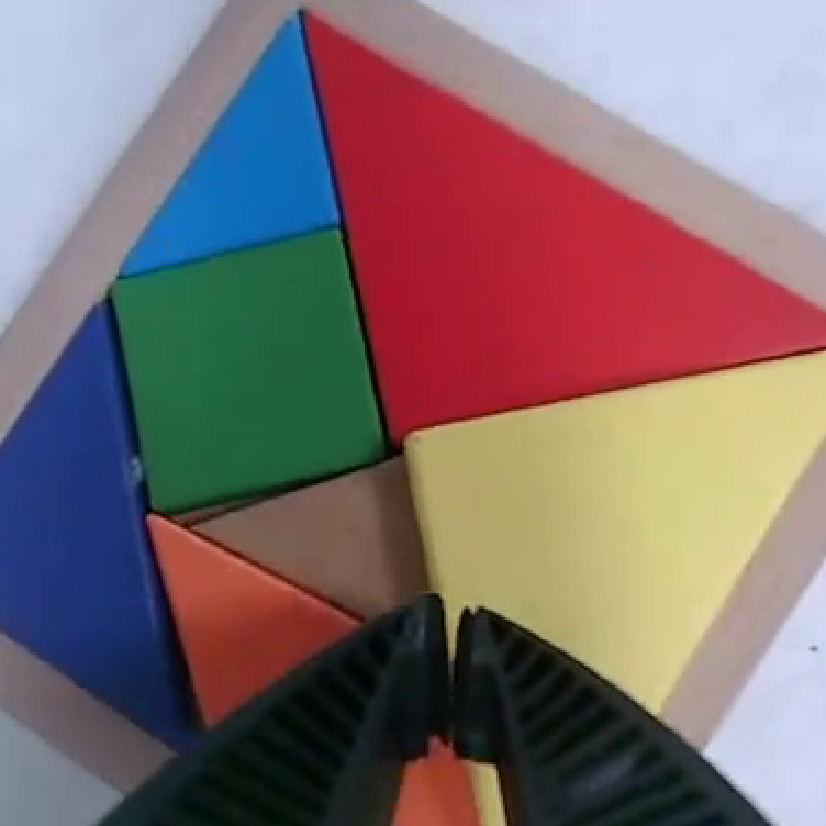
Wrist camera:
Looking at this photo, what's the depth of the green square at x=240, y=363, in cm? 15.1
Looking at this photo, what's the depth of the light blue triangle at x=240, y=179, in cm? 15.3
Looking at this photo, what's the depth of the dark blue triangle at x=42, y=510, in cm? 15.1
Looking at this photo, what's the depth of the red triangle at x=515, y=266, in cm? 15.0
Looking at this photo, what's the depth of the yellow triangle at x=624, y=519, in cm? 14.4
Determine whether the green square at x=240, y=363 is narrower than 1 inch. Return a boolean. False
